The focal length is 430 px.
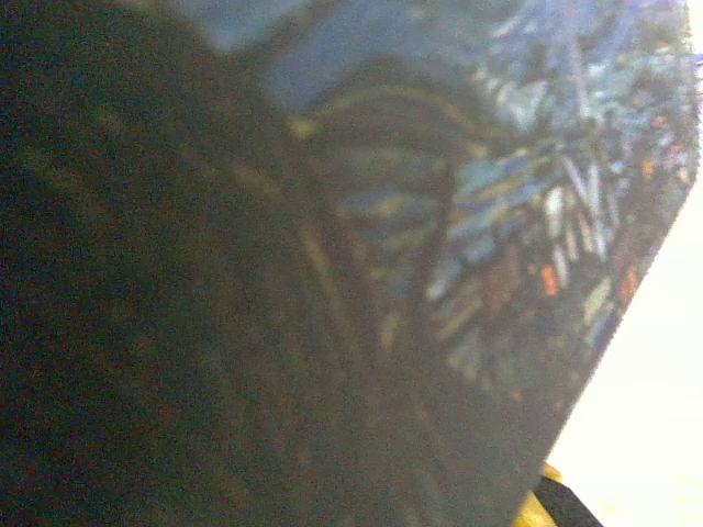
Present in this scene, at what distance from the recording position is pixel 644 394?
0.57 m

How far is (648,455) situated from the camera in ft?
1.82

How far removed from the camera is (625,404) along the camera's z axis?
575 millimetres

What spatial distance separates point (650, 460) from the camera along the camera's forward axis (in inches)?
21.74

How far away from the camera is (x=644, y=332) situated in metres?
0.57

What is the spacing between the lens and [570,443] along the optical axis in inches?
23.40

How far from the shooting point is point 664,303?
1.847 feet
